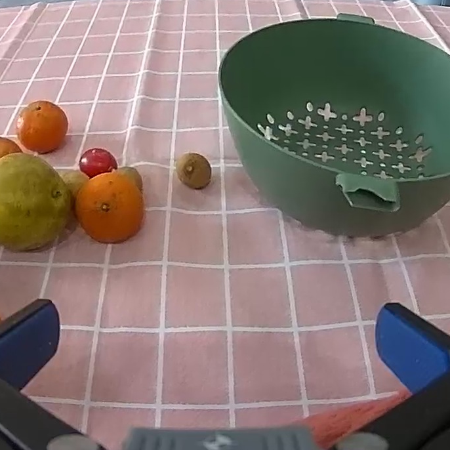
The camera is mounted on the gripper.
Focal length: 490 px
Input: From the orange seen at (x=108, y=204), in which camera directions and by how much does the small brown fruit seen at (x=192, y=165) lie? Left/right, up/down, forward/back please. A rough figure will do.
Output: 0.05 m right, then 0.03 m up, then 0.05 m forward
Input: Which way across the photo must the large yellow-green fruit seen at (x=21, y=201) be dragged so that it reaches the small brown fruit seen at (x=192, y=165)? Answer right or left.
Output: Right
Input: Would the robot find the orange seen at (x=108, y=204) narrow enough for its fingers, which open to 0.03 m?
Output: Nope
